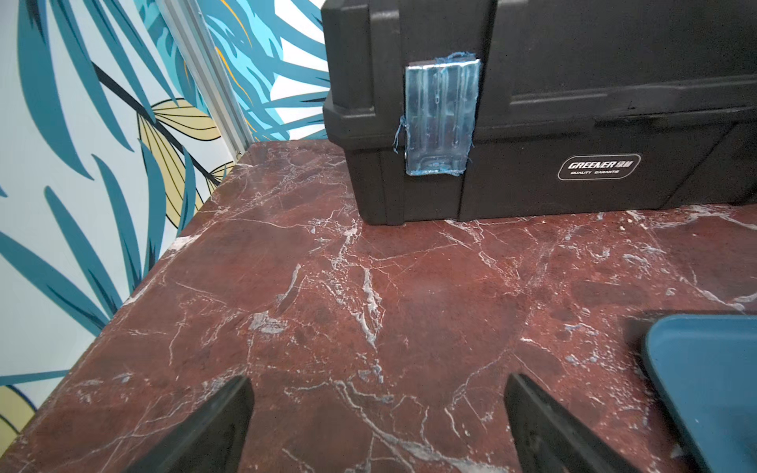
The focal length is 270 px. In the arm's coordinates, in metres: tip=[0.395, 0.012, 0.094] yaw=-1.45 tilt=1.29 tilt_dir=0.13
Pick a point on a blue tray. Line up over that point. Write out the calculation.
Blue tray: pixel (684, 336)
Spot straight below the gripper: (385, 441)
Gap right in the image ≈ 0.195 m
Gap up in the image ≈ 0.047 m
Image right, in the arm's axes = (cos(yaw), sin(yaw)) = (cos(-1.45), sin(-1.45)) = (0.121, -0.993)
Image up, in the arm's axes = (-sin(yaw), cos(yaw)) = (0.993, 0.121)
Move = gap right × image right + gap up × image up = 0.195 × (0.121, -0.993) + 0.047 × (0.993, 0.121) = (0.070, -0.188) m
Goal = tip + move = (0.395, 0.012) + (0.070, -0.188) = (0.465, -0.176) m
Distance to move = √(0.070² + (-0.188)²) = 0.201 m
Lined up before the move (within 0.02 m)? 0.201 ≥ 0.02, so no
